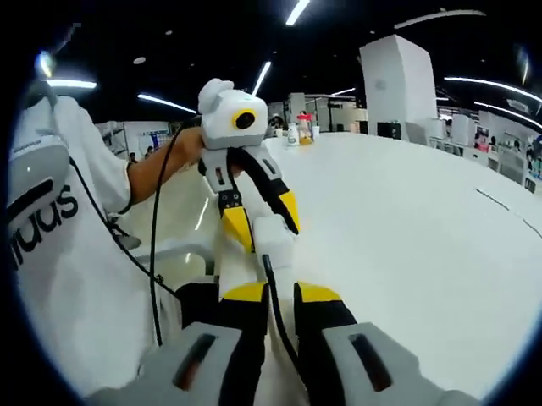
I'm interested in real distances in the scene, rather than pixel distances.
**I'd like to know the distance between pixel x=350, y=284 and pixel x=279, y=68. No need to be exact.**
205 inches

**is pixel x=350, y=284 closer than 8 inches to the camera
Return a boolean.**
true

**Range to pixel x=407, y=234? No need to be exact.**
7 inches

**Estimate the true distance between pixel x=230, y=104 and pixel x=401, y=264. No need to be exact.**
9 inches

